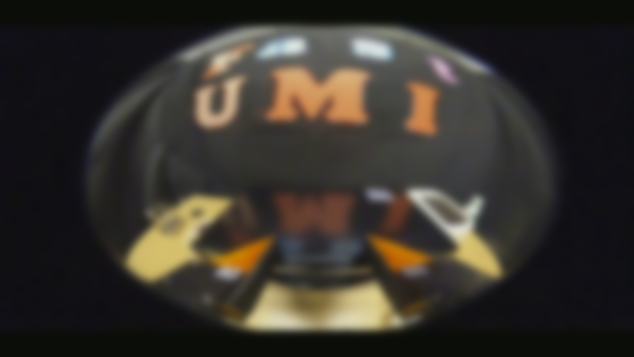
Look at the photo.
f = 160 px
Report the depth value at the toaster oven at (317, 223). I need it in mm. 219 mm.
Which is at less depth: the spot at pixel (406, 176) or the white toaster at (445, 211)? The white toaster at (445, 211).
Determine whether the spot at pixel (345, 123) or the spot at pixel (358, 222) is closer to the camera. The spot at pixel (358, 222).
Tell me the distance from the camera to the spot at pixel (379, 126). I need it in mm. 515 mm.
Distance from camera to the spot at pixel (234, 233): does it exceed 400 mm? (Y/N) N.
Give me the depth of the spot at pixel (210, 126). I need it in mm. 518 mm.
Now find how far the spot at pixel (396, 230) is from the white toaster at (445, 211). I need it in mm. 247 mm.
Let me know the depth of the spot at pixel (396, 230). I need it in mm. 204 mm.
